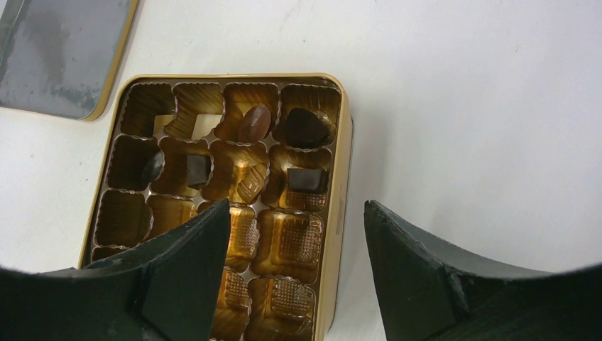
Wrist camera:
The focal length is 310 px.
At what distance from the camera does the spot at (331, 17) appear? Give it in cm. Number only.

27

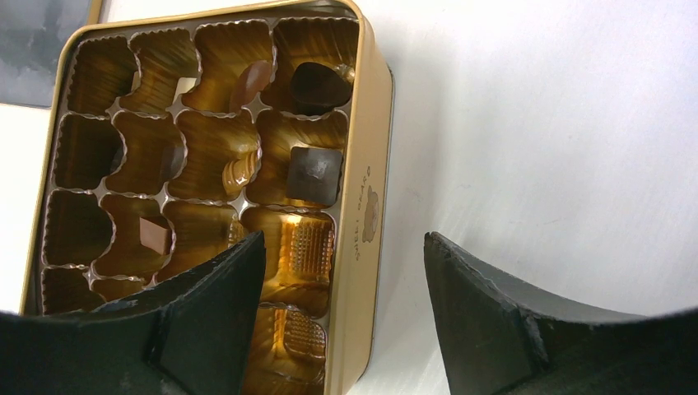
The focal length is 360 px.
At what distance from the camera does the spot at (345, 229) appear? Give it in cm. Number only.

13

